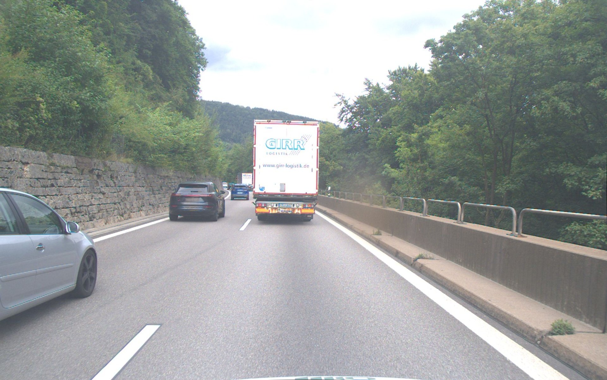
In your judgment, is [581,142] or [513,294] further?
[581,142]

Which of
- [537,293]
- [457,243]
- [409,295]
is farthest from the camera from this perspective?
[457,243]

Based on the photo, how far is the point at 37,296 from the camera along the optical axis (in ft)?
18.0

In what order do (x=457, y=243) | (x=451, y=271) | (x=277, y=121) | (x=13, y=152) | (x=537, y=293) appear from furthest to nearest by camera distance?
(x=277, y=121), (x=13, y=152), (x=457, y=243), (x=451, y=271), (x=537, y=293)

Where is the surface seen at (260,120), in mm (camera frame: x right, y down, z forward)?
(-1828, -2369, 19257)

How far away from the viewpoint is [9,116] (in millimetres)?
12238

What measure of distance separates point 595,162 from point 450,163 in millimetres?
16667

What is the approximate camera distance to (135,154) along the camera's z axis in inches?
919

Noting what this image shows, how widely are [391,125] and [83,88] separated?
122ft

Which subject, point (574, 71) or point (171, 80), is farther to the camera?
point (171, 80)

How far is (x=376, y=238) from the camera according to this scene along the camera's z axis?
14.4 metres

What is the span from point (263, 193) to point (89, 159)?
613 cm

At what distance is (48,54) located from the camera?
15699 mm

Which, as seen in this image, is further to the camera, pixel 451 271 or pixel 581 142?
pixel 581 142

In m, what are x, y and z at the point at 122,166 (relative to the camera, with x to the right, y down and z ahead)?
(-7.64, -0.81, 20.93)

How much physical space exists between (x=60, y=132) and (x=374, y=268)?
10.9 metres

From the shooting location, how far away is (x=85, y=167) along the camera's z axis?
1676 cm

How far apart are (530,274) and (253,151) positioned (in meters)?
13.3

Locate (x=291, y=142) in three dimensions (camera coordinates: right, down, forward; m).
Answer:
(-0.65, -1.62, 19.30)

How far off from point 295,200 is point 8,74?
13.2 meters

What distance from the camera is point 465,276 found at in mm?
8230

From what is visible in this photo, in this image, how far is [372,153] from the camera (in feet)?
177

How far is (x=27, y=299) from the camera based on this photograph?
5.17 meters
